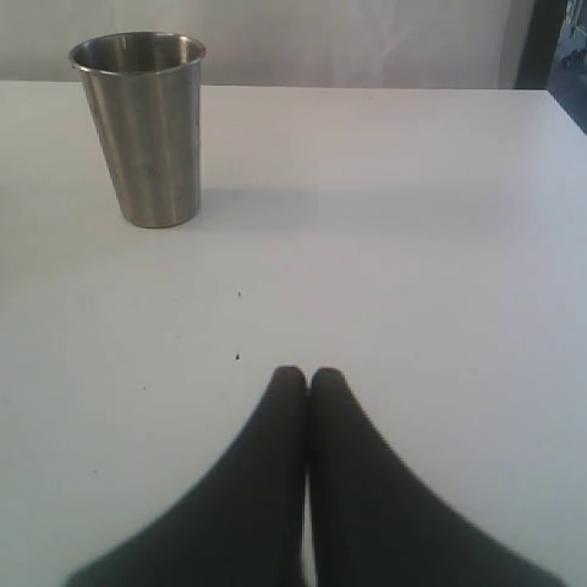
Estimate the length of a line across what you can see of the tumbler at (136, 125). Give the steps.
True size ~ 14.0 cm
Edges: (136, 32), (136, 225)
Size in the image = 225 - 32 = 193 px
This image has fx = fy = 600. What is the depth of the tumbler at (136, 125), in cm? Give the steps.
Distance = focal length * true size / size in the image = 600 * 14.0 / 193 = 43.5 cm
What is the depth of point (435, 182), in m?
0.521
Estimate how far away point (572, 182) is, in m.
0.521
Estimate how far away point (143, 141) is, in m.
0.405
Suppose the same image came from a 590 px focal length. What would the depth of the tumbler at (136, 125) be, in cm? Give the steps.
Distance = focal length * true size / size in the image = 590 * 14.0 / 193 = 42.8 cm
